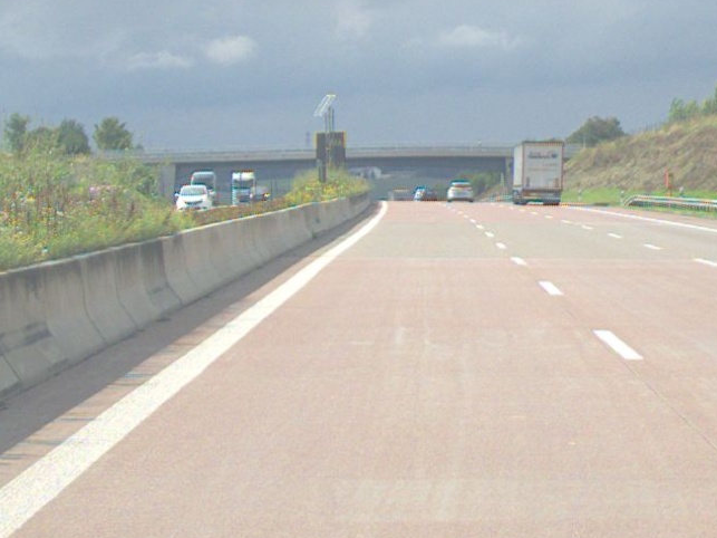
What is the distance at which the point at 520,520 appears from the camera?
17.1 metres

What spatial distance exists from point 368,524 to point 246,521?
0.57 metres

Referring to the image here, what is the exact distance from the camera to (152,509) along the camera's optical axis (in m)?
17.4

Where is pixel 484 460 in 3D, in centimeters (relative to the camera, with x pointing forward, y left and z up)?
(2035, -67, -101)

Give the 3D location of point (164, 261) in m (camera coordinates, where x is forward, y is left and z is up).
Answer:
(39.96, 2.02, 0.08)

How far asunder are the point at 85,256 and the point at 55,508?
14.9 metres

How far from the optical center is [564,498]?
18189mm

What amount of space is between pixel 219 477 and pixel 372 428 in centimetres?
399

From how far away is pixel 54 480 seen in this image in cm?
1899

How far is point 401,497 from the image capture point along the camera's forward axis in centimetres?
1818

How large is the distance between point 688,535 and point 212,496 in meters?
2.78

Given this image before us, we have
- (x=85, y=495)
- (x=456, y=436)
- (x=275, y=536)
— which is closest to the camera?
(x=275, y=536)

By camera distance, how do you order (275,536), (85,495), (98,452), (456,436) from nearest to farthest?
(275,536) < (85,495) < (98,452) < (456,436)

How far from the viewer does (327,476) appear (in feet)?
63.4

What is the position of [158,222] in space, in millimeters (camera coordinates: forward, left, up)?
(39109, 2035, 466)

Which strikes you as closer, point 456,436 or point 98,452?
point 98,452

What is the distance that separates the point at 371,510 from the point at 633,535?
1583 millimetres

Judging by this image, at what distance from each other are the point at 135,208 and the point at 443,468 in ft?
63.1

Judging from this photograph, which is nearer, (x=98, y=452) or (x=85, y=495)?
(x=85, y=495)

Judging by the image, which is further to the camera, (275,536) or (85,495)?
(85,495)

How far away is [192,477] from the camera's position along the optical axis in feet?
62.7

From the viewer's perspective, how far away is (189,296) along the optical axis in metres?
40.4

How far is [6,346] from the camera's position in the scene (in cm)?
2529
